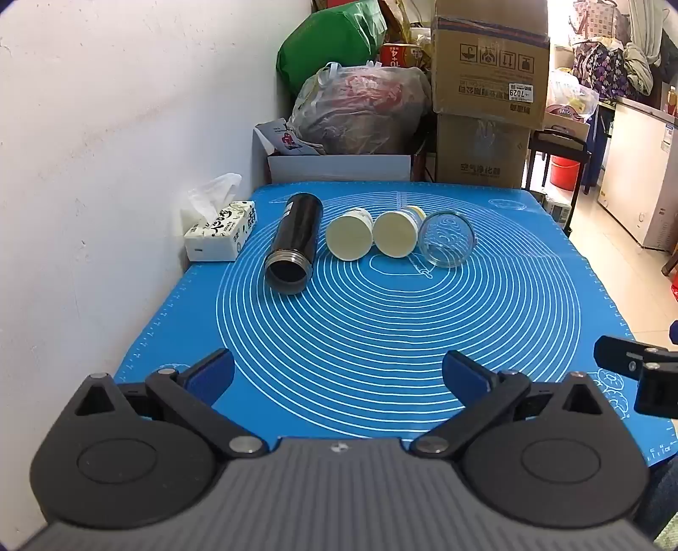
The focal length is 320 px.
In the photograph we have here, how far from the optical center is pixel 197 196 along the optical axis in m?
0.484

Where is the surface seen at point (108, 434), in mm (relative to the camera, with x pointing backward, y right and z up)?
(-52, -54, -37)

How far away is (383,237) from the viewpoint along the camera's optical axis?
468mm

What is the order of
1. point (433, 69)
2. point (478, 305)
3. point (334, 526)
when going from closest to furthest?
point (334, 526), point (478, 305), point (433, 69)

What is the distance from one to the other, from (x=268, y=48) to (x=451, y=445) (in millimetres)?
978

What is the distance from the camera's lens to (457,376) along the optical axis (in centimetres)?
11.7

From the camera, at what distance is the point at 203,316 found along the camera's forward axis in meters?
0.396

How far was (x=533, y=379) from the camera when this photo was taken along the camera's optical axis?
0.926 feet

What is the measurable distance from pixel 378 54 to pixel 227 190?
0.838m

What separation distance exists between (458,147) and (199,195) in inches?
24.23

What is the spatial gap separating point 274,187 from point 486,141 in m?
0.547

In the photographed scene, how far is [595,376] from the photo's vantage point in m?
0.265

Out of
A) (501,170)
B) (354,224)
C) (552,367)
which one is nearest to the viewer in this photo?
(552,367)

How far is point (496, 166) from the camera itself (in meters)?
0.717

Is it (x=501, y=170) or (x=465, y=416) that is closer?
(x=465, y=416)

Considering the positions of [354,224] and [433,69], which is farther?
[433,69]

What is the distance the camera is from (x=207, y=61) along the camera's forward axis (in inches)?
18.67

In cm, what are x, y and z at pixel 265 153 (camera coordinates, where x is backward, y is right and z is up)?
(-80.8, -20.8, 33.6)

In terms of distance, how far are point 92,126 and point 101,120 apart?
19 millimetres

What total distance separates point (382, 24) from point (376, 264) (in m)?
0.936

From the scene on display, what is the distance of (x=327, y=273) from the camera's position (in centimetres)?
45.8

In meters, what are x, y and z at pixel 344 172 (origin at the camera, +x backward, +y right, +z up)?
(-0.747, 0.007, 0.254)

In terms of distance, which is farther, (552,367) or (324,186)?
(324,186)
